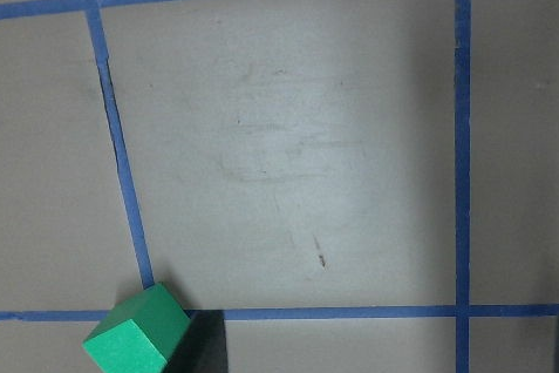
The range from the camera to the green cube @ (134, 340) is 0.379 m.
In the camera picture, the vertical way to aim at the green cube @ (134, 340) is down.
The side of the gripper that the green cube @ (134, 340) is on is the left.
